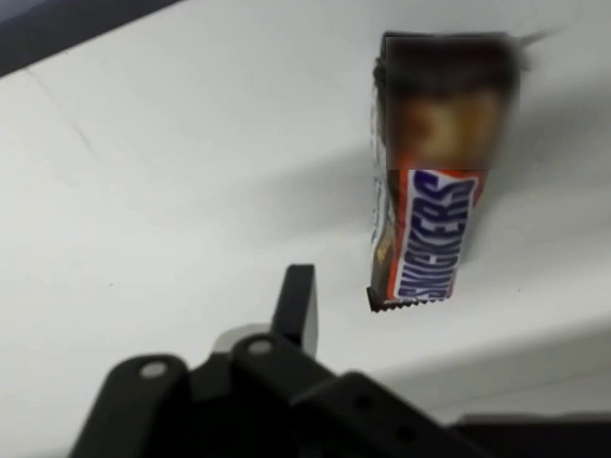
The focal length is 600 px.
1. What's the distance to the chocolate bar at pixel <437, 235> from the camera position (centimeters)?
16.4
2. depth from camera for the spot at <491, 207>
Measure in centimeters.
20.2
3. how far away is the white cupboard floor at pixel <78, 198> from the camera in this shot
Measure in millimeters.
183
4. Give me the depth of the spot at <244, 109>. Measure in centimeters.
15.7
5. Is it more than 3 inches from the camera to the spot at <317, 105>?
Yes
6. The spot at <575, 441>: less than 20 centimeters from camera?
Yes
